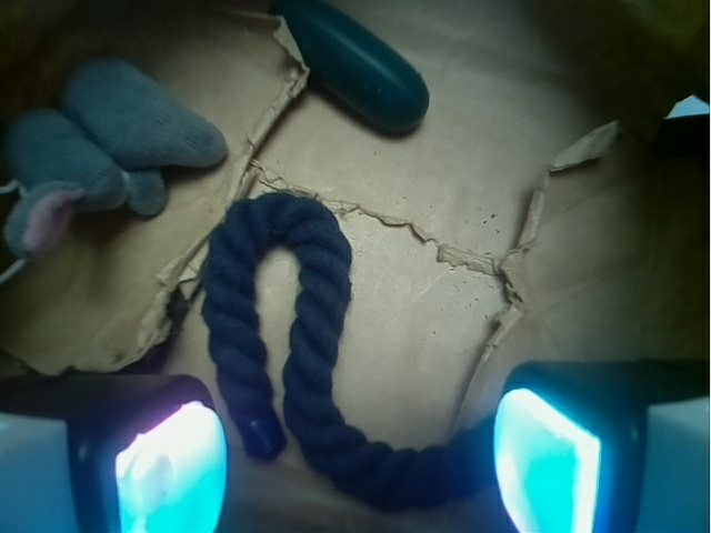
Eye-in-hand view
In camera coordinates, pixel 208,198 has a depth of 13.6cm.
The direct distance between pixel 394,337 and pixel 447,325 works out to 1.9cm.
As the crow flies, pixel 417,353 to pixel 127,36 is 17.9cm.
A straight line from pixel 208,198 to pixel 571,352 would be 14.4cm long.
